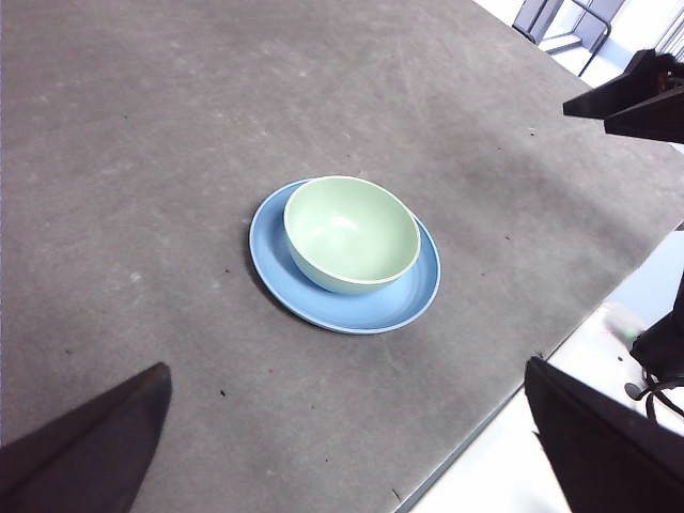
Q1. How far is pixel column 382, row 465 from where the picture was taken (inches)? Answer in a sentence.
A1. From the lens, pixel column 382, row 465 is about 15 in away.

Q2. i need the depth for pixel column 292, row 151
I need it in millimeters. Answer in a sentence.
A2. The estimated depth of pixel column 292, row 151 from the camera is 595 mm.

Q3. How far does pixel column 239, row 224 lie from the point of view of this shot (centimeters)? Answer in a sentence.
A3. Pixel column 239, row 224 has a depth from the camera of 50 cm.

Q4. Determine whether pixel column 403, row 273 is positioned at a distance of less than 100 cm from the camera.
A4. yes

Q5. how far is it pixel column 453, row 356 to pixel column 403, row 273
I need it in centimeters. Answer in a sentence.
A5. The estimated distance from pixel column 403, row 273 to pixel column 453, row 356 is 10 cm.

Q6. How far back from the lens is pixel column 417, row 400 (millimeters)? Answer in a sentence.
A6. Seen from the camera, pixel column 417, row 400 lies at a depth of 431 mm.

